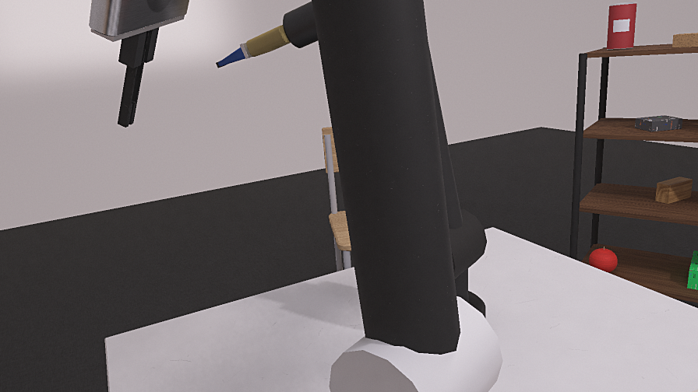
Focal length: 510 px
**Going by depth from the camera, is pixel (492,369) the nearer one relative to pixel (103,355)? Answer yes or no.**
yes

**please estimate depth for pixel (368,356)
Report lengths in feet.**
1.1 ft

**dist pixel (94,358) to pixel (644,192), in feet?**
7.2 ft

**does pixel (326,135) sit further than 3.4 ft away from the lens
Answer yes or no.**
yes

**Where along the depth axis is pixel (94,358), counting from the camera, in feet?**
7.1 ft

